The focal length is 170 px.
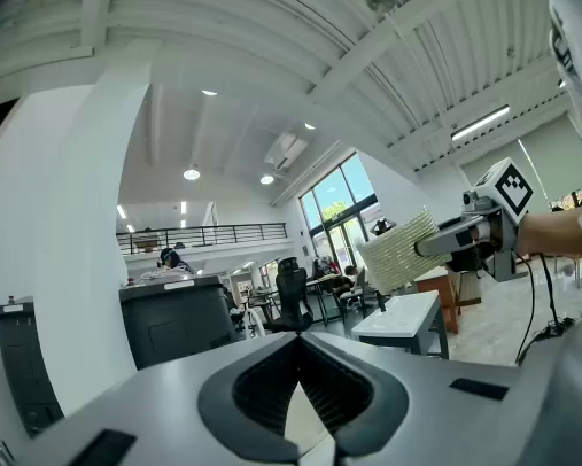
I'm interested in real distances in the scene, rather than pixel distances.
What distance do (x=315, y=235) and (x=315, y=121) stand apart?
500.5cm

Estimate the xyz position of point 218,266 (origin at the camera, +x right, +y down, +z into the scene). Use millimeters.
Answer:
(-2515, 1150, 5706)

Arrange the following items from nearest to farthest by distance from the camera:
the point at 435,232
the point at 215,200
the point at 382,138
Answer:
the point at 435,232 → the point at 382,138 → the point at 215,200

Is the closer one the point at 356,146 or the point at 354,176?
the point at 356,146

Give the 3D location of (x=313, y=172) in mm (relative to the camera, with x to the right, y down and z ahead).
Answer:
(779, -2100, 5828)

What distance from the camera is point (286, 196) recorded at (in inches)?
266.19

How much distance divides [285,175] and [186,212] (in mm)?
3754

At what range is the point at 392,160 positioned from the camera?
2588 mm

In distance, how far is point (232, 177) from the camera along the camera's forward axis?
606.5cm

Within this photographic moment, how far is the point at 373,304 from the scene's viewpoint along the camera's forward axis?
2.622 meters

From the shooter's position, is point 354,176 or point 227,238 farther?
point 227,238

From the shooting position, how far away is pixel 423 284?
60.56 inches

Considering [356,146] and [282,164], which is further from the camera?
[282,164]

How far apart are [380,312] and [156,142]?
583.6 centimetres

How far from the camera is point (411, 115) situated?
180.7cm

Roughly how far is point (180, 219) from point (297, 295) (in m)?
5.413

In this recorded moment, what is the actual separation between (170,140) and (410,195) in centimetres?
632.6

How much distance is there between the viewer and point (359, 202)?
497.7 cm

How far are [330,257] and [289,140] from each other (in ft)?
12.950

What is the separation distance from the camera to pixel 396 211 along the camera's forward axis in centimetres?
393.6

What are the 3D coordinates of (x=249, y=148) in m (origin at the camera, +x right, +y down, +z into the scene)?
(-1.276, -2.604, 5.038)

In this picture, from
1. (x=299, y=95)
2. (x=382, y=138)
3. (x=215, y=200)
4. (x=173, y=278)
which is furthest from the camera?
(x=215, y=200)

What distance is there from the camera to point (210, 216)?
5936mm
